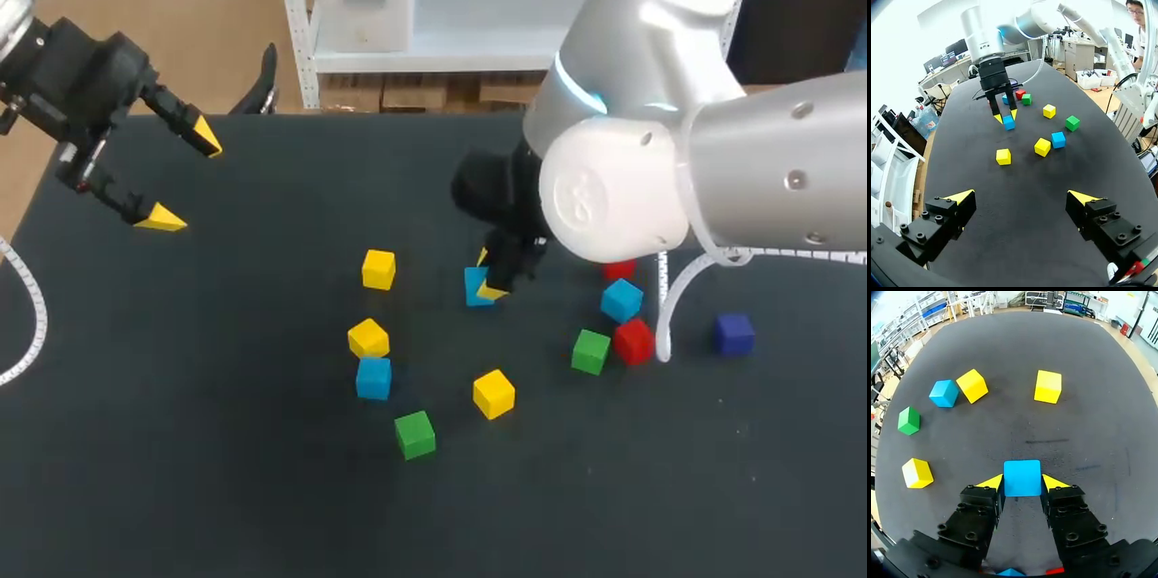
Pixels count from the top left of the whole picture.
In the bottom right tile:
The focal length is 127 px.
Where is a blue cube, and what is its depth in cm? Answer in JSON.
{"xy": [1021, 478], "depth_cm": 9.7}
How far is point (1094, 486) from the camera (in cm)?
12.8
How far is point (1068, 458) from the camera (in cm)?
14.0
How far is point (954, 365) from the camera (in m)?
0.195
